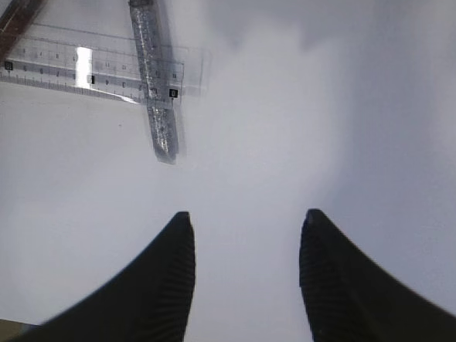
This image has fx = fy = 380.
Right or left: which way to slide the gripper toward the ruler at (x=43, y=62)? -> left
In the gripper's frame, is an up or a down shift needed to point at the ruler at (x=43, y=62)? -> Up.
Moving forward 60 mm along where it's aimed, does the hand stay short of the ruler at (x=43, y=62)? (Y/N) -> Y.
